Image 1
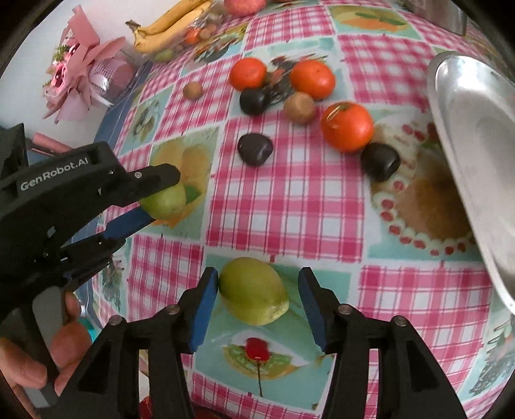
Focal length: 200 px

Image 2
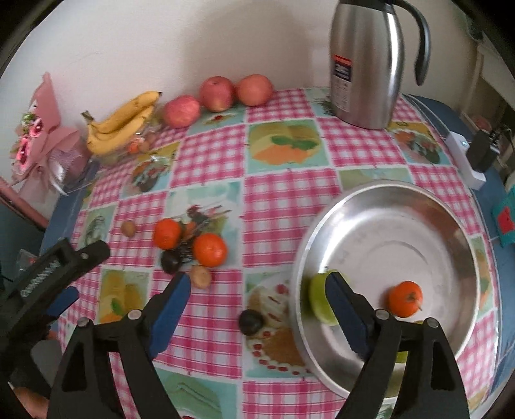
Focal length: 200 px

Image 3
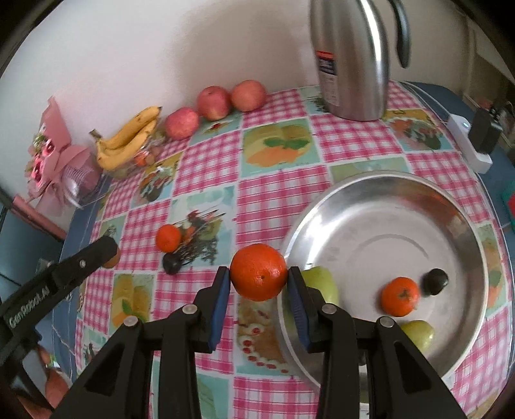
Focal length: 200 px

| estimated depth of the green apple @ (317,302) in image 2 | 0.15 m |
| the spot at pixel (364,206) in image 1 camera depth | 0.11 m |
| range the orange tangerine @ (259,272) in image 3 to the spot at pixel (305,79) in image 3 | 0.43 m |
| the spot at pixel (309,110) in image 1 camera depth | 0.12 m |
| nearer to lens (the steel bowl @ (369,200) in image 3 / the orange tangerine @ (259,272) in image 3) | the orange tangerine |
